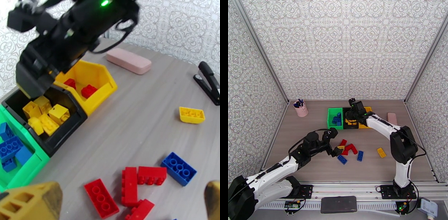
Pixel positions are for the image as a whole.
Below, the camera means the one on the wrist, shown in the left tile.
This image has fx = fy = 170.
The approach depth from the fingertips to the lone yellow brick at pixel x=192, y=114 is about 27.5 cm.
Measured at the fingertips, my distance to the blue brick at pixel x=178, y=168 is 22.0 cm.
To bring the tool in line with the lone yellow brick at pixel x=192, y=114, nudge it right.
